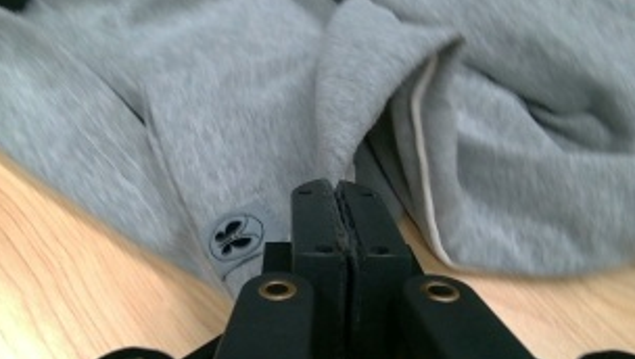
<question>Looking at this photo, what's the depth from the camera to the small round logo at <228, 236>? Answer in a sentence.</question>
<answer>The image puts the small round logo at <228, 236> at a depth of 5.5in.</answer>
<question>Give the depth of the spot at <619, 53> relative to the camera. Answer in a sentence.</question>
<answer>Along the camera's viewing axis, the spot at <619, 53> is 8.0in out.</answer>
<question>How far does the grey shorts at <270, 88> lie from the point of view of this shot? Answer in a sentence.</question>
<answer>In this image, the depth of the grey shorts at <270, 88> is roughly 7.4in.</answer>
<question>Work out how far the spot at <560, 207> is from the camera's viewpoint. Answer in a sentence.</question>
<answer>From where the picture was taken, the spot at <560, 207> is about 6.8in away.</answer>
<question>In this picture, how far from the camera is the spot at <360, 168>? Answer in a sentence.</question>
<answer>From the viewpoint of this photo, the spot at <360, 168> is 7.1in away.</answer>
